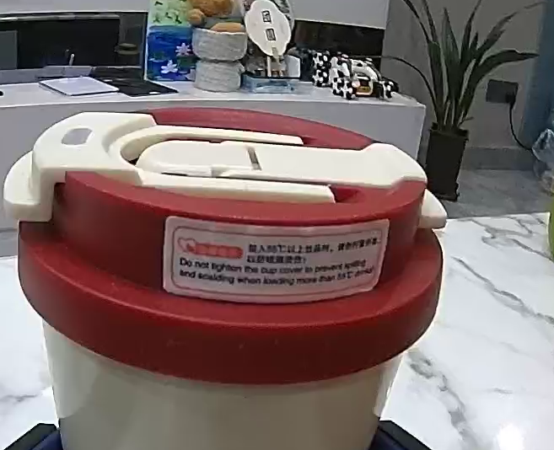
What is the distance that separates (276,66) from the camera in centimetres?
177.5

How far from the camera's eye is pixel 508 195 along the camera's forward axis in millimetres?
2185

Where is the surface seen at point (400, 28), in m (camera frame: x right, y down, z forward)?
(0.427, -0.676, 2.059)

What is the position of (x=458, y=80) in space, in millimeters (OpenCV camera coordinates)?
(587, -470, 1939)

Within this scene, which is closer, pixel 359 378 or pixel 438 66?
pixel 359 378

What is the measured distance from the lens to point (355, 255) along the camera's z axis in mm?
94

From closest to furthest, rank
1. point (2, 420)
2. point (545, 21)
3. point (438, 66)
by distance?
point (2, 420) < point (438, 66) < point (545, 21)

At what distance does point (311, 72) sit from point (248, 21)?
10.42 inches

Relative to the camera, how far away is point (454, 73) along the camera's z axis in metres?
1.94

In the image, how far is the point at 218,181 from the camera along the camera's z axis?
0.315 feet

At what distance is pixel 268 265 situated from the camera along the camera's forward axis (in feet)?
0.29

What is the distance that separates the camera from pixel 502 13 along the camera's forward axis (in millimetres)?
2218

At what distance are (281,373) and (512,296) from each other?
49.1 cm

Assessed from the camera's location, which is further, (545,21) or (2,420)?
(545,21)

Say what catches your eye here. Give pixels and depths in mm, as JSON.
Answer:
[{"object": "teddy bear", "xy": [212, 2], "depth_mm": 1650}, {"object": "dark red lid", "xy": [229, 302], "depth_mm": 91}]

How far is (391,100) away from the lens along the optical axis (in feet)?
6.09

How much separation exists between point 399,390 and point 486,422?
6.1 centimetres

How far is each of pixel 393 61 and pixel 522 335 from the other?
5.784 ft
